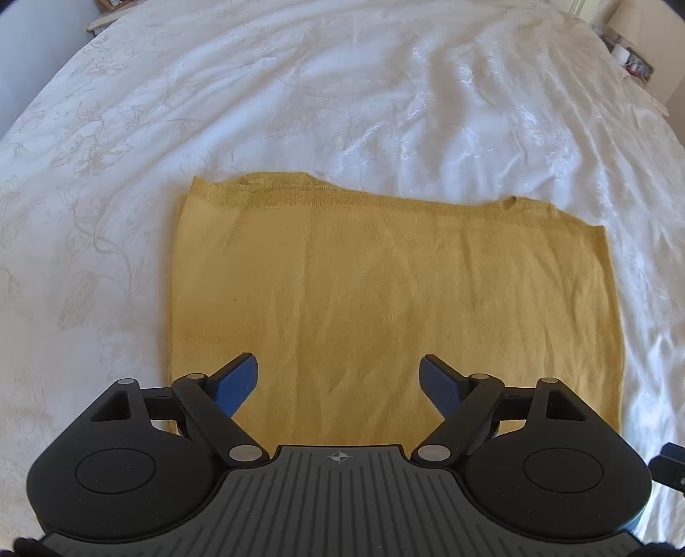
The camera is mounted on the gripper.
[request] i need the depth for the bed @ (x=385, y=107)
(in cm)
[reply] about 30.0 cm
[request] Between the point at (x=144, y=65) and the bed @ (x=385, y=107), what's the distance in cm?
[reply] about 37.0 cm
[request] Quick one: depth of the point at (x=93, y=139) in cm?
[reply] about 26.0 cm
